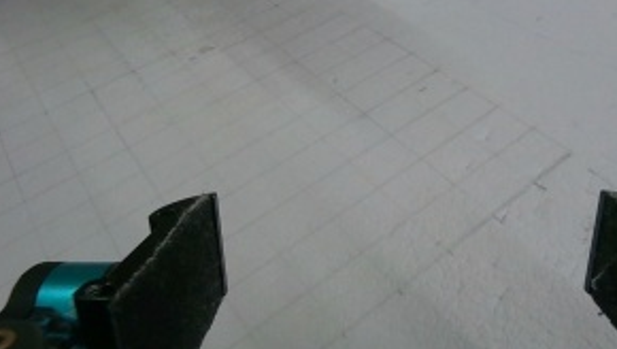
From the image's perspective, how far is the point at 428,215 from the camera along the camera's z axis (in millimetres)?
171

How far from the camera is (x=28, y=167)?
229mm

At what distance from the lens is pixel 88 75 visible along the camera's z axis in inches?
10.81

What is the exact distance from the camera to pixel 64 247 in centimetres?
19.1

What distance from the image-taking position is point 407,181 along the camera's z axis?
0.183 meters

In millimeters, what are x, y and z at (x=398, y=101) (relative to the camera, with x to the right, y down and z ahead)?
(43, -35, 217)

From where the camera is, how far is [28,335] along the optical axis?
0.208 feet

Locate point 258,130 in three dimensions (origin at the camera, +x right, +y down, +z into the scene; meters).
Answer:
(-0.022, -0.020, 0.219)

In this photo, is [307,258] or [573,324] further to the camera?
[307,258]

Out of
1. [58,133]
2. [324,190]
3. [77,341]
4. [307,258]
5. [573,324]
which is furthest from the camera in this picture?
[58,133]

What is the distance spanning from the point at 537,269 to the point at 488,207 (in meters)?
0.030

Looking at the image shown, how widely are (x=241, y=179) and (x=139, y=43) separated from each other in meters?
0.139

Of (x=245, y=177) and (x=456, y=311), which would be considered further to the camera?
(x=245, y=177)

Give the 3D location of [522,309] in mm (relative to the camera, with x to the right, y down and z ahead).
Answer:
(69, 43, 140)

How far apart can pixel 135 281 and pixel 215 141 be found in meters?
0.152

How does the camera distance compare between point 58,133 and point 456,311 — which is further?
point 58,133

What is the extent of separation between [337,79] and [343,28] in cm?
4.7

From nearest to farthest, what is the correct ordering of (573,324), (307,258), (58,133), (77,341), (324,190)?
1. (77,341)
2. (573,324)
3. (307,258)
4. (324,190)
5. (58,133)

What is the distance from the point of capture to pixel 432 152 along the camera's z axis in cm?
19.2

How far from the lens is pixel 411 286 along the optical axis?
0.153m

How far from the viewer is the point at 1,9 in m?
0.348

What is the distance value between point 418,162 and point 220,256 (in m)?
0.108

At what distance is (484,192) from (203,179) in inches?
4.60
